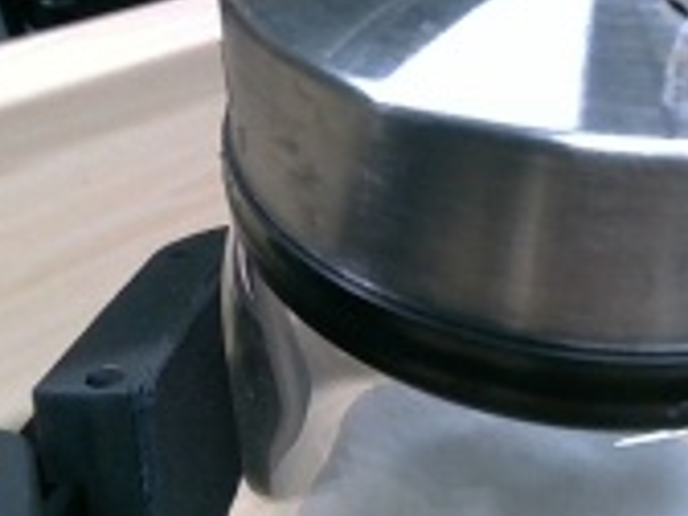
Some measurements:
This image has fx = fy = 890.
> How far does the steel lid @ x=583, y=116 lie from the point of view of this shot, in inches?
~1.9 in
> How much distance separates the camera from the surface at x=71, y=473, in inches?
~2.9 in
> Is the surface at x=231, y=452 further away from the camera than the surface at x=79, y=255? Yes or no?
no
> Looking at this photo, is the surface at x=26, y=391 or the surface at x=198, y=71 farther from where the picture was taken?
the surface at x=198, y=71
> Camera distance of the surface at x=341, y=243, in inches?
~2.3 in
